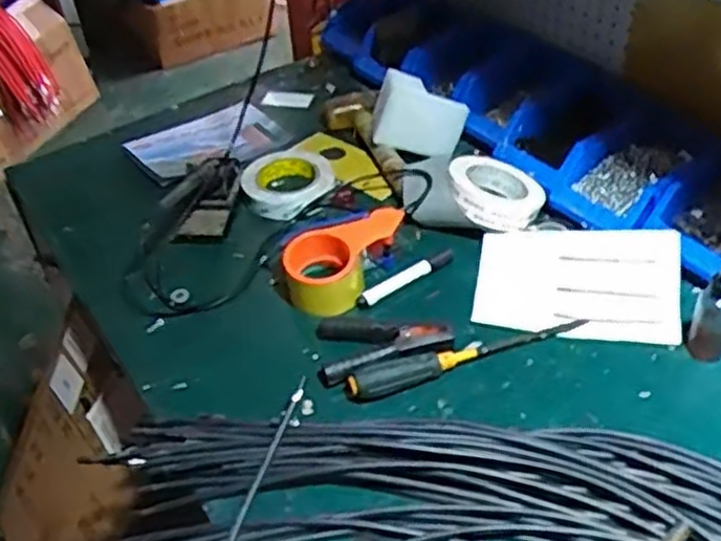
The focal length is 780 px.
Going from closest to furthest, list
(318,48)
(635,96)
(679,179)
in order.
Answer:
(679,179) → (635,96) → (318,48)

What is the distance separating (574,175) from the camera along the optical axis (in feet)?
3.056

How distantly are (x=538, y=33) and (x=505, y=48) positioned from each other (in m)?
0.048

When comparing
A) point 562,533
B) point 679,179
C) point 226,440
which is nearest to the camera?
point 562,533

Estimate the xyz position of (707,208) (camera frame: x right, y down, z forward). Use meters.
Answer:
(0.388, -0.070, 0.871)

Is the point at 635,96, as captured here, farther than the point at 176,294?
Yes

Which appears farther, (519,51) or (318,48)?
(318,48)

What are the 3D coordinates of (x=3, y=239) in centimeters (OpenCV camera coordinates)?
(-85.1, -7.4, 185.6)

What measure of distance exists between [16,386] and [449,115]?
1167mm

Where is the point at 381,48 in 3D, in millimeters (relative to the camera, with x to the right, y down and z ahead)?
(33, -337, 1185)

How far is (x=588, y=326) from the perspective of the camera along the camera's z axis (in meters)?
0.817

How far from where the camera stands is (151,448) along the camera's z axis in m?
0.712

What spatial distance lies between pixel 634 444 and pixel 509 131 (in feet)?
1.487

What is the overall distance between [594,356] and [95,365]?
0.560m

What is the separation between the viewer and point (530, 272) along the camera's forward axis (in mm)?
877

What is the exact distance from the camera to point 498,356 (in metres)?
0.787

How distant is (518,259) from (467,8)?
430mm

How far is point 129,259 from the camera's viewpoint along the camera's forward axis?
893 millimetres

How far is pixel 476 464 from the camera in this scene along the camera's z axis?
0.685 m

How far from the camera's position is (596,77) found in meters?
1.054

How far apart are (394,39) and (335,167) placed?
0.281 m

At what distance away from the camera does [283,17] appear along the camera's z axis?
2022 mm

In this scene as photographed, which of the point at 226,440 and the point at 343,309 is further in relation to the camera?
the point at 343,309
